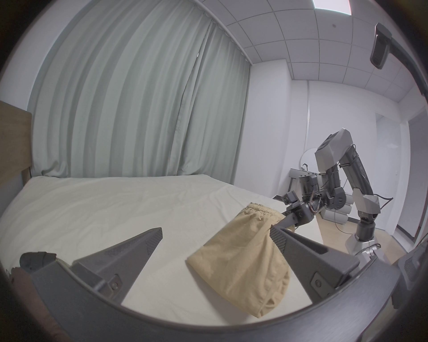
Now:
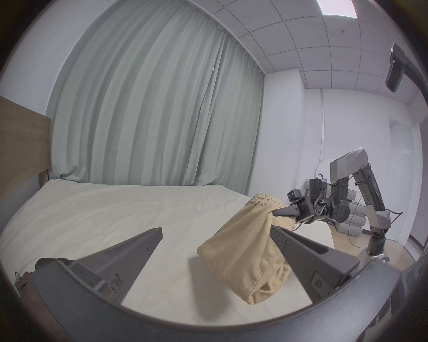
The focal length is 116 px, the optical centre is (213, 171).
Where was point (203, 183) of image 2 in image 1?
[187, 173]
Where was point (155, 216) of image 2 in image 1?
[135, 206]
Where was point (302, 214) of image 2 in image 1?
moved
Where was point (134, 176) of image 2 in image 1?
[115, 167]
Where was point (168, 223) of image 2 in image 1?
[148, 212]
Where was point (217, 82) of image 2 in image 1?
[201, 69]
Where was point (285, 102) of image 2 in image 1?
[271, 92]
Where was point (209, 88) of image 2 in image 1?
[193, 75]
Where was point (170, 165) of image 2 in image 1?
[152, 155]
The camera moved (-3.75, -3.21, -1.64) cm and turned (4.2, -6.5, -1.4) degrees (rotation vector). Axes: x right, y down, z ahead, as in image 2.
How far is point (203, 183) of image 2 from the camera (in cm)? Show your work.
Match in image 1: (187, 173)
Lens distortion: small
With the camera's turn undone = (187, 173) rotated by (-4.2, 6.5, 1.4) degrees = (200, 181)
Shift in x = 200 - 203 = -3 px, too small to triangulate
Depth by eye: about 151.4 cm
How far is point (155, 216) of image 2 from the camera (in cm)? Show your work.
Match in image 1: (135, 206)
Lens distortion: too large to triangulate
Depth by eye: about 56.4 cm
